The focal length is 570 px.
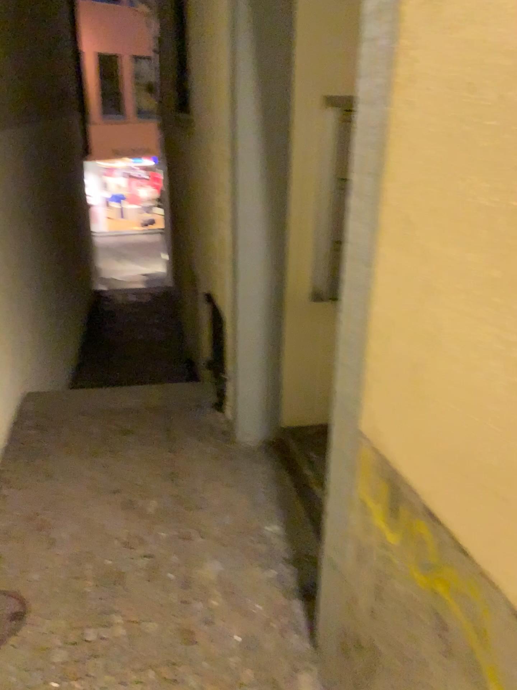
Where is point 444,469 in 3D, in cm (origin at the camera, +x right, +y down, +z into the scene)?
(33, 23, 102)

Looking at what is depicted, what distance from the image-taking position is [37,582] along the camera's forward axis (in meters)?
2.39

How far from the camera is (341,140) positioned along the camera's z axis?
2684 millimetres

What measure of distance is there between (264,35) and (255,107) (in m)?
0.31

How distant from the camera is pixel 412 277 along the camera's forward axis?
3.64ft

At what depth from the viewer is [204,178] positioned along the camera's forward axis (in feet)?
10.9

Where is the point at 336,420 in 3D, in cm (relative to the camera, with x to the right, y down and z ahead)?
(22, 23, 158)

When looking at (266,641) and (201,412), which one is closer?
(266,641)

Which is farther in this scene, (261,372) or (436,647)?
(261,372)

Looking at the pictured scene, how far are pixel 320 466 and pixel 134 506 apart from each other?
0.95 metres

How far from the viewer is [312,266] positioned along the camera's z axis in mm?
2986

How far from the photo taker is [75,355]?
14.7 ft

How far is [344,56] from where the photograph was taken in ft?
8.72

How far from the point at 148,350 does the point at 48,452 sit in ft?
4.73

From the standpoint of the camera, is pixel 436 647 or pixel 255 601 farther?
pixel 255 601

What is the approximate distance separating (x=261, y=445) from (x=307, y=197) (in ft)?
4.71

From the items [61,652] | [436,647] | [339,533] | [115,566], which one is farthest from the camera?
[115,566]

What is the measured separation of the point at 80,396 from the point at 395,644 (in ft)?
9.94

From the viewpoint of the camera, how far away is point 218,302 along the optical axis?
11.1 ft

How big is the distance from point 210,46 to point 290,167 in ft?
2.71

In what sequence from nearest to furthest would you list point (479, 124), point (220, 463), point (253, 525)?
point (479, 124) → point (253, 525) → point (220, 463)

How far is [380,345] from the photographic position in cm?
128

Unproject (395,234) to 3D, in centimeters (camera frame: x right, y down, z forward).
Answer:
(28, -21, 117)
